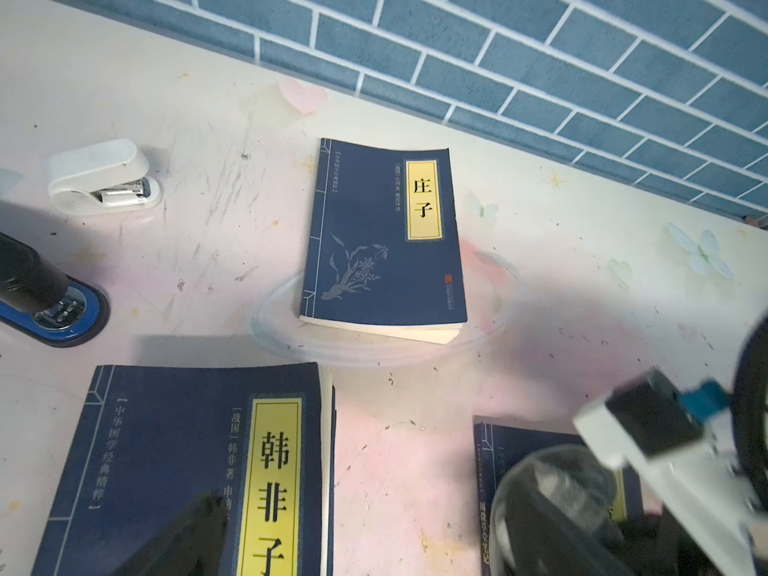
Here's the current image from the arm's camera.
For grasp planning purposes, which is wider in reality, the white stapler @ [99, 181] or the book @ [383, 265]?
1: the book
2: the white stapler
1: the book
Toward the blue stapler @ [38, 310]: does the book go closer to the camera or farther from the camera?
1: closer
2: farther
1: closer
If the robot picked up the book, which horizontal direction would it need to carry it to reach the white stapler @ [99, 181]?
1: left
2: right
1: left
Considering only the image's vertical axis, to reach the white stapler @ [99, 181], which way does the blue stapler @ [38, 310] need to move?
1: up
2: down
1: up
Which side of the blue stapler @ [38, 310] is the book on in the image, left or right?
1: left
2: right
2: right
